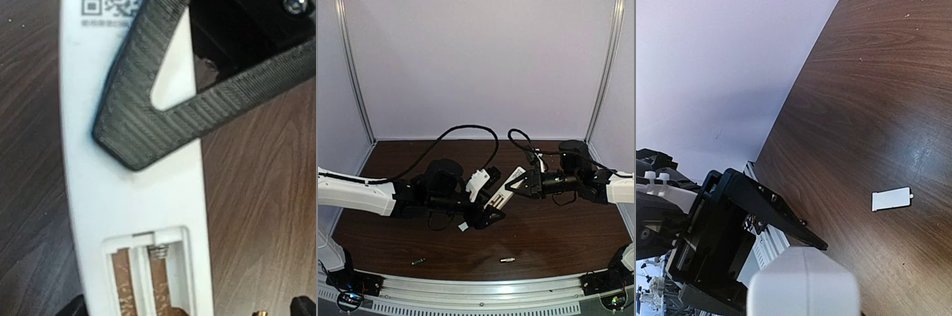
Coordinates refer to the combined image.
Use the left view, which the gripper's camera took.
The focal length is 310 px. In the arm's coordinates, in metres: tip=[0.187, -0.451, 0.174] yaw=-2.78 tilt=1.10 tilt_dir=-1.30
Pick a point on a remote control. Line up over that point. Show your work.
Remote control: at (135, 217)
Going straight down, the gripper lands at: (192, 314)
Error right in the image ~ -0.020 m
Error up in the image ~ 0.017 m
Image right, in the arm's axes = (cos(yaw), sin(yaw)) = (cos(-2.78), sin(-2.78)) = (-0.935, -0.354)
Image up, in the arm's axes = (-sin(yaw), cos(yaw)) = (0.354, -0.935)
Move = error right * image right + error up * image up = -0.020 * (-0.935, -0.354) + 0.017 * (0.354, -0.935) = (0.025, -0.009) m
Target = tip + move = (0.187, -0.451) + (0.025, -0.009) = (0.212, -0.460) m
Length of the move = sqrt(0.025**2 + (-0.009)**2) = 0.027 m
Lined up before moving (within 0.02 m)? 0.027 >= 0.02, so no
